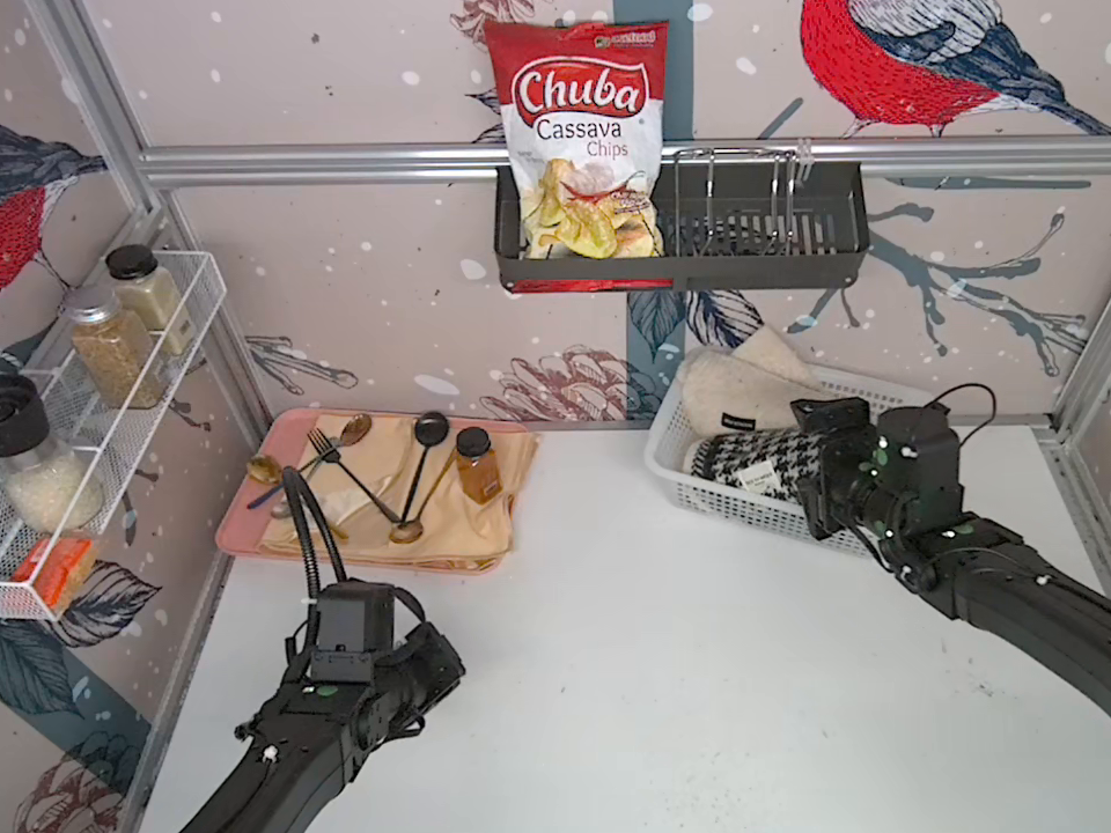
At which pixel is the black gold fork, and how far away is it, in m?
(321, 444), 1.203 m
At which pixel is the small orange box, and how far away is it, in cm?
(53, 568), 66.8 cm
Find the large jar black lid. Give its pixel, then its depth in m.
(2, 417), 0.647 m
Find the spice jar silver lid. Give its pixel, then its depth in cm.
(116, 349), 76.3 cm
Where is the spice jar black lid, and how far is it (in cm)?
(142, 289), 81.6 cm
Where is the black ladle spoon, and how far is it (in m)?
(432, 429), 1.216 m
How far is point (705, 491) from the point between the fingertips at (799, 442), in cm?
18.0
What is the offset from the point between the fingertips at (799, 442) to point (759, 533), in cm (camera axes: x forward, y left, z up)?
17.6, 1.4, -10.6
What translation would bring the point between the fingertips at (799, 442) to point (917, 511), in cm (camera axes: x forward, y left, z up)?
-20.7, -5.5, -7.0
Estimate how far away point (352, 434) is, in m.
1.21
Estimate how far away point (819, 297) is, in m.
1.16
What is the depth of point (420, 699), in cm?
78.0
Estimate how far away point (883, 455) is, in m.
0.71
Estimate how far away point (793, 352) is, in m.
1.17
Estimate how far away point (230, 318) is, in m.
1.13
